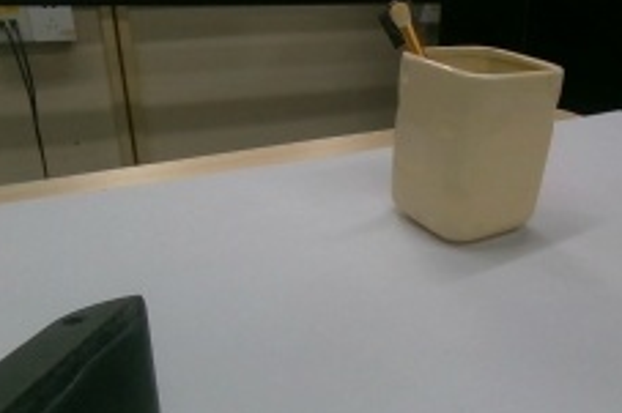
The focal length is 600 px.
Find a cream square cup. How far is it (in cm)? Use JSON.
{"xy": [480, 91], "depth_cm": 33.6}
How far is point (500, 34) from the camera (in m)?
1.49
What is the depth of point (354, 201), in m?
0.44
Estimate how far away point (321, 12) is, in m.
1.64
